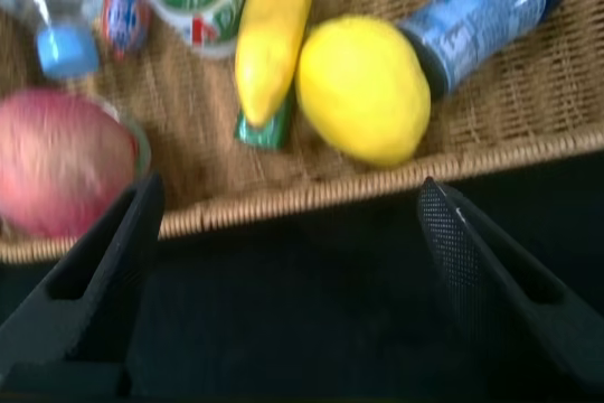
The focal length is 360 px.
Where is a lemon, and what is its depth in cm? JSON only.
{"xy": [361, 84], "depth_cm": 17.4}
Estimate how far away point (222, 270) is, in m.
0.256
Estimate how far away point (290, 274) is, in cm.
25.0
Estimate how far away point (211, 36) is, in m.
0.197
